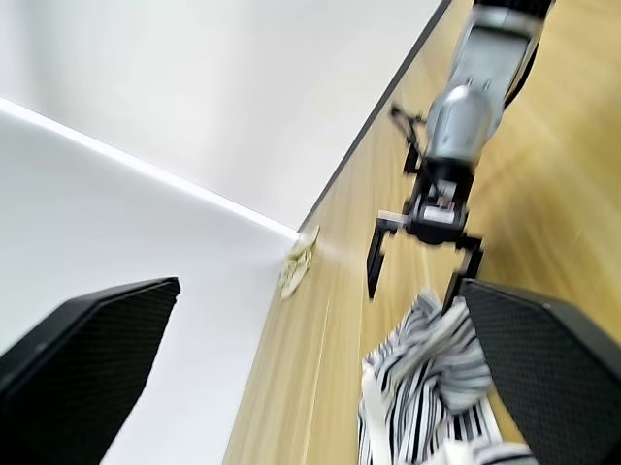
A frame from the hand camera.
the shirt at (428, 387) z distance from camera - 252 millimeters
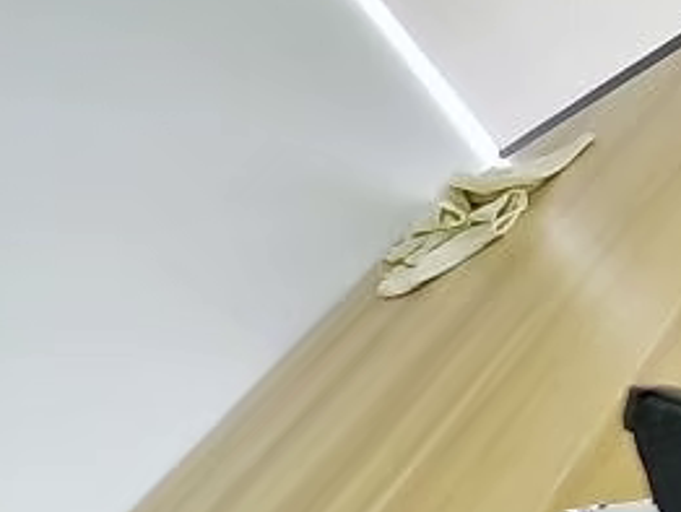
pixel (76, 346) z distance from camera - 771 millimeters
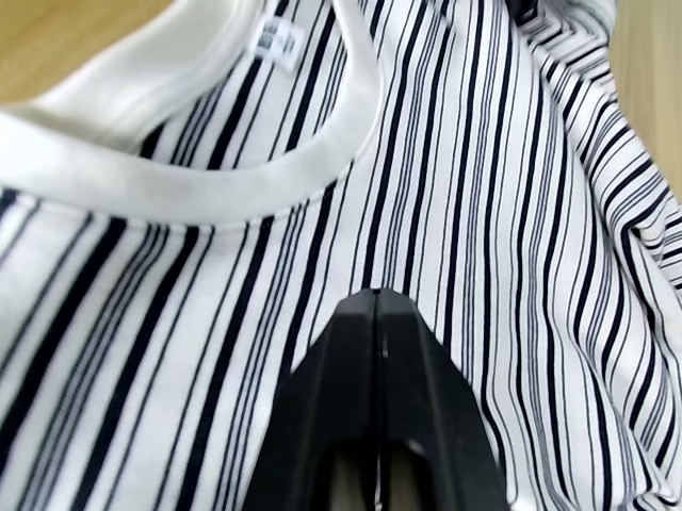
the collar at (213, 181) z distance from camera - 127 millimeters
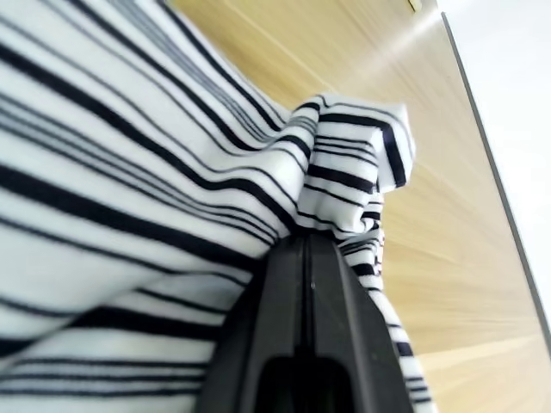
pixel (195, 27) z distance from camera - 106 millimeters
